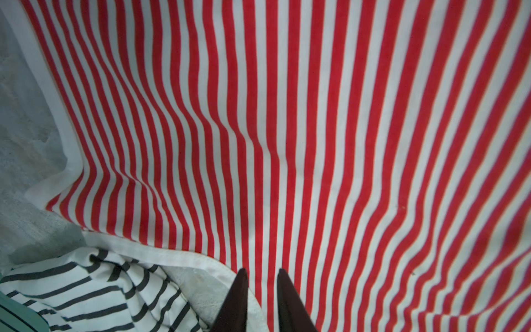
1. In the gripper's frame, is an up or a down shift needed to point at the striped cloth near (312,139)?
up
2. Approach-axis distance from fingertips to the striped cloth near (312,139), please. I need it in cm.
roughly 4 centimeters
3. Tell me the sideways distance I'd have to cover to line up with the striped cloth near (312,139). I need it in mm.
28 millimeters to the right
